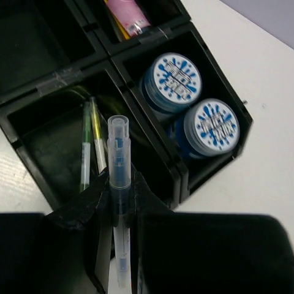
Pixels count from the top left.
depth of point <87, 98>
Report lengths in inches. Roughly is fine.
Close to 11 in.

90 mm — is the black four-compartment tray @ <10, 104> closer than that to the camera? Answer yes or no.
No

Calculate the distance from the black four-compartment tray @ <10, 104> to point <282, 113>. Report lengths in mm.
My estimate is 416 mm.

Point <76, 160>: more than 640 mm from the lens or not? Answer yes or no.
No

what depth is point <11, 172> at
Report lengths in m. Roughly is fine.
Somewhere near 0.26 m.

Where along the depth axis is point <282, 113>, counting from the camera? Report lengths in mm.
Looks like 425 mm.

